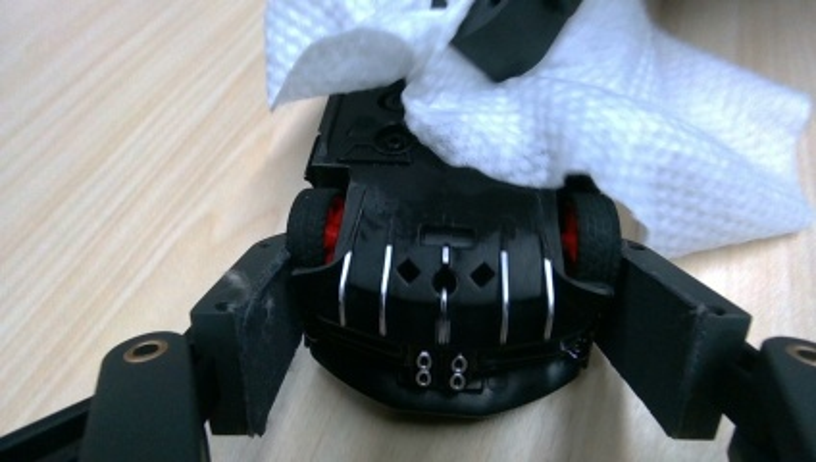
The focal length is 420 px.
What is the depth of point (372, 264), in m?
0.074
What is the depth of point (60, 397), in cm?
11.6
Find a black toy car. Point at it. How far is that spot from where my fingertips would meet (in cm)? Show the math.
Where the fingertips would meet: pixel (443, 259), depth: about 11.4 cm
Black toy car: pixel (451, 291), depth: about 7.2 cm
Ahead = object depth - fingertip depth = 7.2 - 11.4 = -4.2 cm
Right of the fingertips: about -0.2 cm
Down from the fingertips: about 0.3 cm
Straight-line distance = sqrt(ahead^2 + right^2 + down^2) = sqrt((-4.2)^2 + (-0.2)^2 + 0.3^2) = 4.2 cm
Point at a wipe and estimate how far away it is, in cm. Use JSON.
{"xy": [636, 112], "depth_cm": 9.0}
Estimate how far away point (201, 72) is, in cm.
18.5
